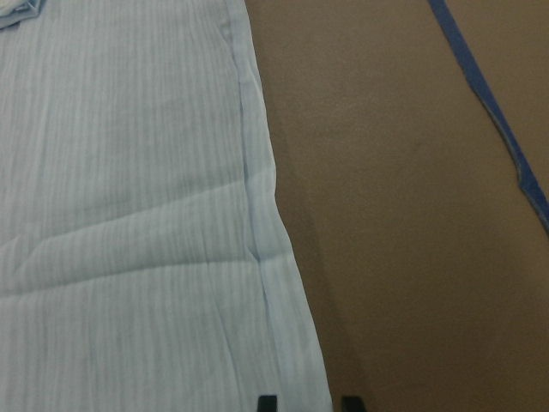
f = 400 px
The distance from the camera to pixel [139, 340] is 17.8 centimeters.
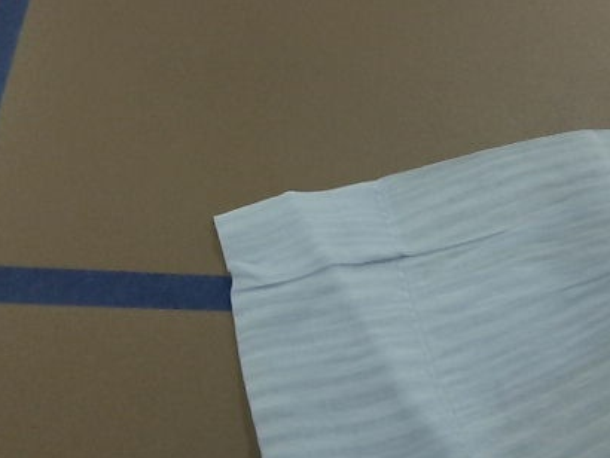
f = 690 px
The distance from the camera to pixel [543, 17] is 25.1 centimeters.
